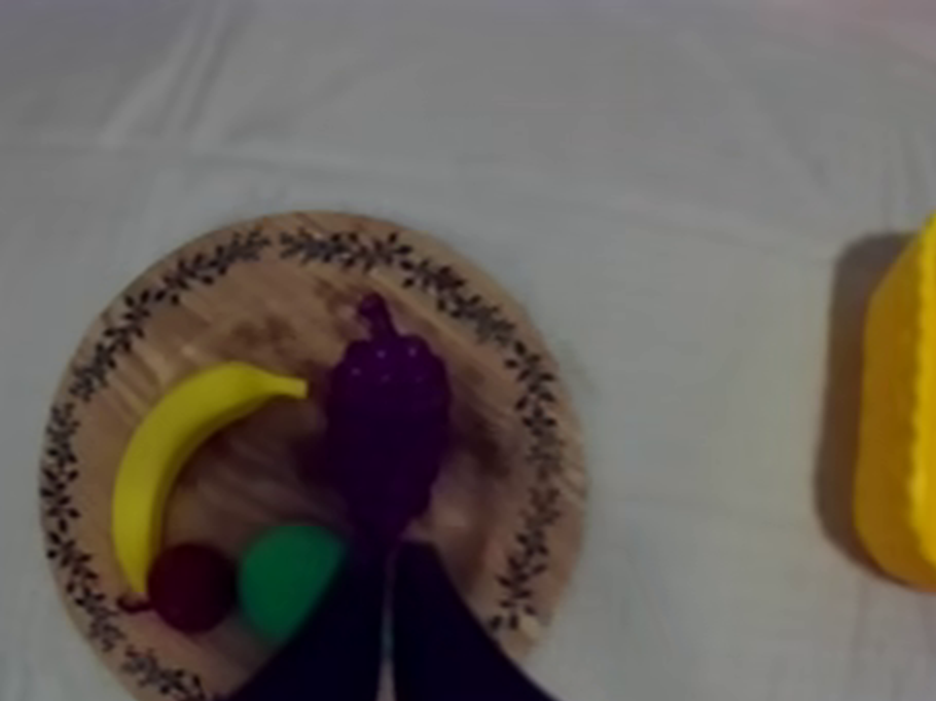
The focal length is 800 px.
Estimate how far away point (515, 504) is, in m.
0.42
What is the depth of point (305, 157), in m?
0.47
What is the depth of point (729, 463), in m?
0.43
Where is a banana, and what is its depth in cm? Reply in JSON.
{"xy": [229, 387], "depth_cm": 41.6}
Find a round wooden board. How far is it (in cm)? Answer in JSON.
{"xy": [247, 297], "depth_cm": 44.8}
